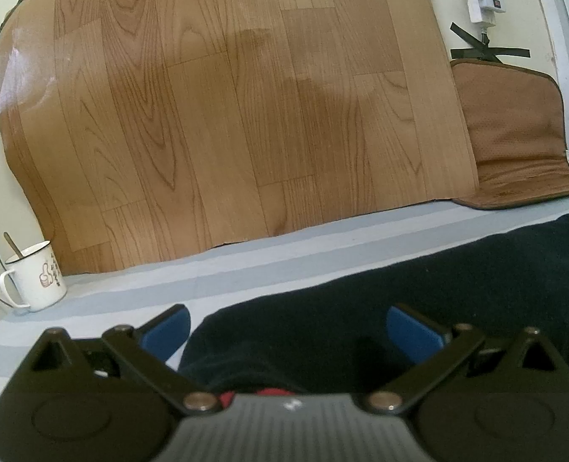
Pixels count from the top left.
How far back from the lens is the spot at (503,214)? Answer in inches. about 13.9 inches
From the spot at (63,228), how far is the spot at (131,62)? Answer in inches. about 11.7 inches
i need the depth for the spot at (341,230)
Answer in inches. about 17.0 inches
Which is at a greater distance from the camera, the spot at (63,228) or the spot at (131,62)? the spot at (63,228)
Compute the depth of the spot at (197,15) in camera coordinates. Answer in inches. about 13.9 inches
